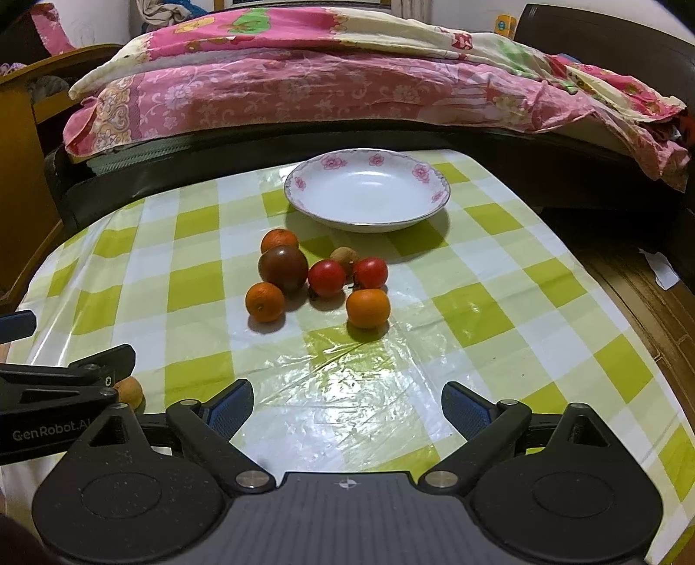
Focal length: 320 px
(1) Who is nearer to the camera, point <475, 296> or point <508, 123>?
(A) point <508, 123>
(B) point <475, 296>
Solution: B
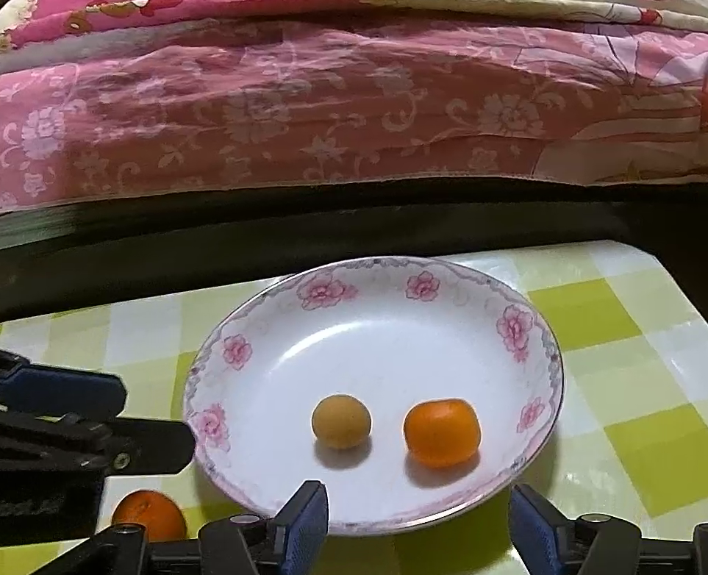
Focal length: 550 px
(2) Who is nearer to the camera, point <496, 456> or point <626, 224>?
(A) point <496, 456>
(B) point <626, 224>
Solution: A
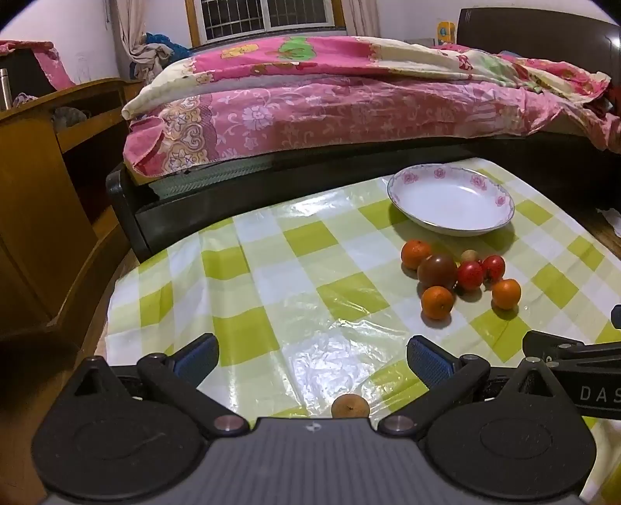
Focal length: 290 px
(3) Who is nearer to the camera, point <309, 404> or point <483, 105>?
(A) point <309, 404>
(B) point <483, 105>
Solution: A
